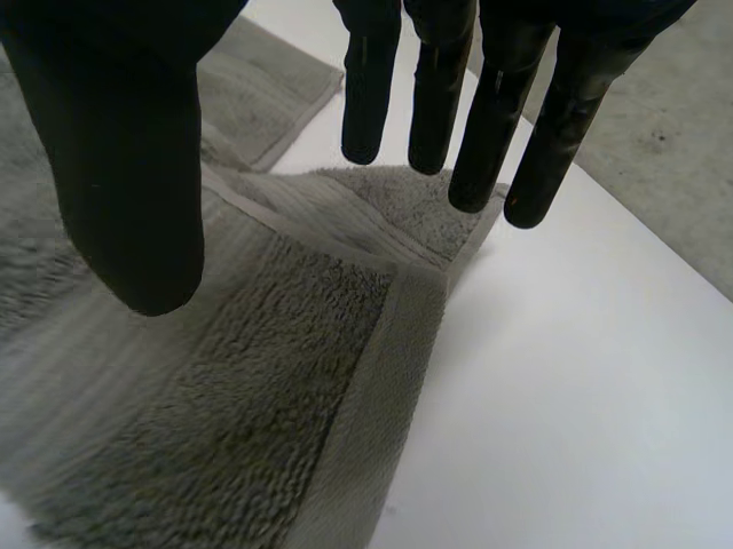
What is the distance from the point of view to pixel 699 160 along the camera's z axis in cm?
47.6

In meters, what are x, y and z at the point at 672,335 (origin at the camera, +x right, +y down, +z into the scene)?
(0.286, 0.060, 0.412)

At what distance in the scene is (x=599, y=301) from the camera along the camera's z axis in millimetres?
404

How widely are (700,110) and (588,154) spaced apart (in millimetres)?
115

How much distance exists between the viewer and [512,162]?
50.3 centimetres

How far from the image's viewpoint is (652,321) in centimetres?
41.4

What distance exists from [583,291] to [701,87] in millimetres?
262

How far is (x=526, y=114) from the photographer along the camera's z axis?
22.88 inches

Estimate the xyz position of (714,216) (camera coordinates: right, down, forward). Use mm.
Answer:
(376, -58, 478)

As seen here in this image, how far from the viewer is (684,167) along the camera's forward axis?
0.48 m

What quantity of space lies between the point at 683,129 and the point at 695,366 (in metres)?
0.25

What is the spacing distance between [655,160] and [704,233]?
96 mm

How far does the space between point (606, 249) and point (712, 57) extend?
0.718 feet

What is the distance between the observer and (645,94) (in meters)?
0.49

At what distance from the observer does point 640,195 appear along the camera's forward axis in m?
0.52

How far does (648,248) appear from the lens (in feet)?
1.59

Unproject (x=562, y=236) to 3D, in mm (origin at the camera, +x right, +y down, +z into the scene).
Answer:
(198, -34, 444)

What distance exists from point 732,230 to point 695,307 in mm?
96
